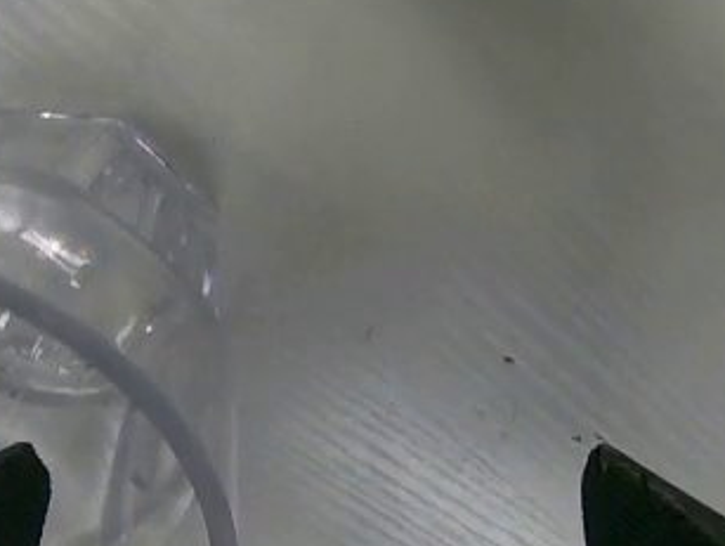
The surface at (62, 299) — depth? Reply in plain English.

19 cm, roughly.

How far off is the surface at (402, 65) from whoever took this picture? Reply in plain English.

About 18 cm.

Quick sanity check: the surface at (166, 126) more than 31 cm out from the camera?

no

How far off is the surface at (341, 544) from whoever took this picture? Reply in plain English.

Maybe 22 cm.

